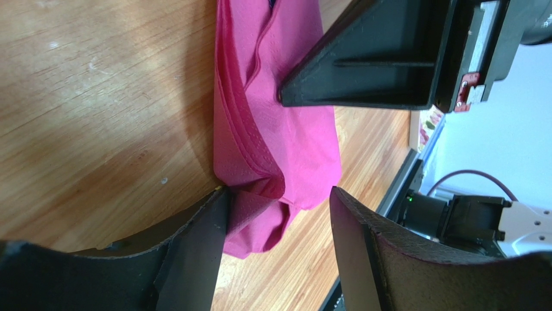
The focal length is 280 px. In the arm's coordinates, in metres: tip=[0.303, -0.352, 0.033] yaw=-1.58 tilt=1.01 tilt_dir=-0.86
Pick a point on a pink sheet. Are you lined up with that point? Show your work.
Pink sheet: at (277, 146)
Going straight down, the gripper lands at: (278, 193)
Gap right in the picture ≈ 0.023 m
Gap up in the picture ≈ 0.018 m
Picture right, in the arm's axes = (cos(yaw), sin(yaw)) = (cos(-1.58), sin(-1.58)) = (-0.009, -1.000)
Picture up, in the arm's axes = (-sin(yaw), cos(yaw)) = (1.000, -0.009)
Move = gap right × picture right + gap up × picture up = 0.023 × (-0.009, -1.000) + 0.018 × (1.000, -0.009) = (0.018, -0.023) m
Target = tip + move = (0.303, -0.352) + (0.018, -0.023) = (0.321, -0.375) m
Length of the move = √(0.018² + (-0.023)²) = 0.029 m
Lined up (within 0.02 m)? 0.029 ≥ 0.02, so no
